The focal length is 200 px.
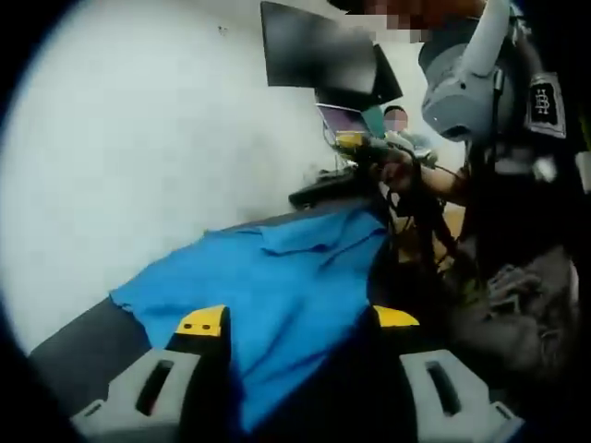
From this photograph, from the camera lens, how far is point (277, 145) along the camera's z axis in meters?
1.39

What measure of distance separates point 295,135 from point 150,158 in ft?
4.29

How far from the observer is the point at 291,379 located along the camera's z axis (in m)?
0.09

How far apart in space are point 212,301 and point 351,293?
168mm

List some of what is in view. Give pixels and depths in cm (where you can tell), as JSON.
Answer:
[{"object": "laptop", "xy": [344, 119], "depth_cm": 66.9}, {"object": "dark table", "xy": [74, 337]}, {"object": "dark monitor", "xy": [315, 50]}, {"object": "blue cloth", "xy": [268, 278], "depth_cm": 24.3}, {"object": "person", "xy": [499, 185]}]

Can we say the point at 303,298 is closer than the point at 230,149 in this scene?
Yes

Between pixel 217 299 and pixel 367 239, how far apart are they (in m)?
0.22

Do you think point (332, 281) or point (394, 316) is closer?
point (394, 316)

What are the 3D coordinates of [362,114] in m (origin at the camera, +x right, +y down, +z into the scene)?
(0.302, -0.517, 0.806)

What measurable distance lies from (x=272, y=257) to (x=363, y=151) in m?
0.26

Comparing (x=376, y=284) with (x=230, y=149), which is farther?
(x=230, y=149)

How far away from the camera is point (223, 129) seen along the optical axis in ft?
3.05

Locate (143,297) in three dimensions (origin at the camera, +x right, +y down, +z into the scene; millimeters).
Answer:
(-295, 143, 259)

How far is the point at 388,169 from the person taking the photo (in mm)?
359

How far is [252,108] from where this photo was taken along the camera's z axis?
3.813 feet

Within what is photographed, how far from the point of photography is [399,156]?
0.34 m

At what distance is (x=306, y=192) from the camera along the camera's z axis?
140.8cm

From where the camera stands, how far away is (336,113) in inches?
25.39
